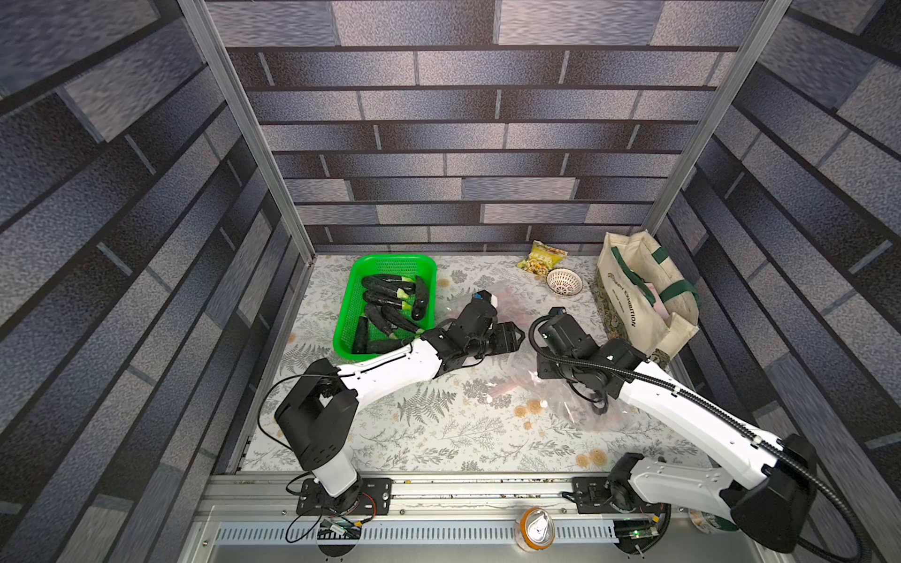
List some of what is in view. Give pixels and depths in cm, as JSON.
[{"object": "long eggplant lower stem", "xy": [378, 299], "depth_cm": 105.6}, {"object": "tape roll", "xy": [536, 527], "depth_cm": 62.4}, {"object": "green drink can", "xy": [706, 522], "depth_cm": 68.0}, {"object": "beige tote bag green handles", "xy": [654, 303], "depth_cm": 82.5}, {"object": "aluminium base rail", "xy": [503, 520], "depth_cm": 74.9}, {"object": "small patterned bowl", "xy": [563, 280], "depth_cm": 113.3}]
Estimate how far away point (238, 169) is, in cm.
87.3
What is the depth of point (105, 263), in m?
0.532
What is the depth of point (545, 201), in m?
1.117
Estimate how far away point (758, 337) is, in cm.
75.9
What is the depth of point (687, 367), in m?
1.010
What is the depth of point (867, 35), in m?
0.553
